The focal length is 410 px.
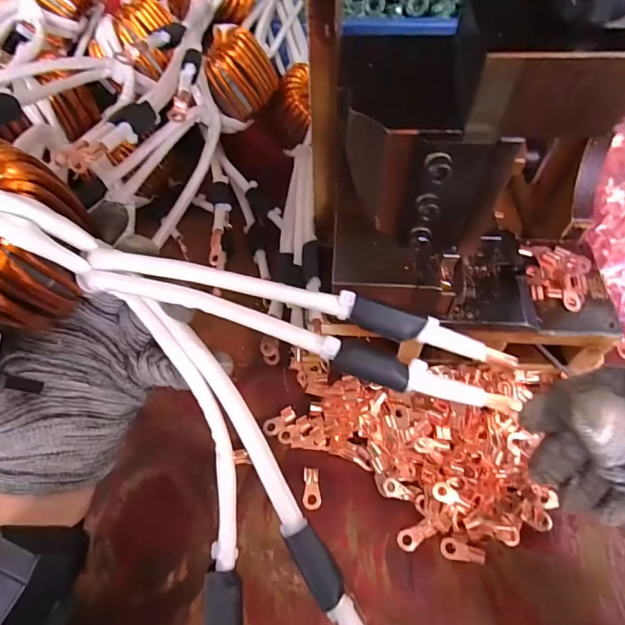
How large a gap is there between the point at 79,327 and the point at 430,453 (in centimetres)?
22.7

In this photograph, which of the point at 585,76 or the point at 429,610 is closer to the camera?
the point at 585,76

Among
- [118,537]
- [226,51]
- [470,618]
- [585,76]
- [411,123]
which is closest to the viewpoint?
[585,76]

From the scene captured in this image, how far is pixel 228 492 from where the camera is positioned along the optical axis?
0.606 ft

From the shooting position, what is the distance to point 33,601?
17.3 cm

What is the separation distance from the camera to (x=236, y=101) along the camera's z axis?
1.210 feet

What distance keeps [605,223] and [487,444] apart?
0.200 metres

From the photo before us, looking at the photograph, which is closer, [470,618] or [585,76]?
[585,76]

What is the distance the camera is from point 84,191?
0.948 feet

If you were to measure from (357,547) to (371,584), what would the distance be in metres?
0.021

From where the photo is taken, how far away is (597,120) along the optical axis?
0.490 feet

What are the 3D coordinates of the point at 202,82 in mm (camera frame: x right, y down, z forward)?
(-94, -196, 352)

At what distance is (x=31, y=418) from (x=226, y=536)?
0.355ft

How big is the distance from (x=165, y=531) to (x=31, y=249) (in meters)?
0.200

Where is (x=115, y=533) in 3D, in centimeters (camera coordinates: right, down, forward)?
(-12.9, 14.4, 27.0)

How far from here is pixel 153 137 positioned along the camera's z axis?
330 millimetres

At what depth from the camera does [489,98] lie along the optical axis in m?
0.145

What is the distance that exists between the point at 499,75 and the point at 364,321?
101 mm

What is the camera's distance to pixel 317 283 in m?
0.278

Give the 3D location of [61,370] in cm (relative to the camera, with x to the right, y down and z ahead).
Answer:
(-12.7, 2.9, 21.0)

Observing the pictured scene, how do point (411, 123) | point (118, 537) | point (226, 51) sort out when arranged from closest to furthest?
1. point (411, 123)
2. point (118, 537)
3. point (226, 51)

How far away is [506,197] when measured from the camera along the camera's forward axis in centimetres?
39.9
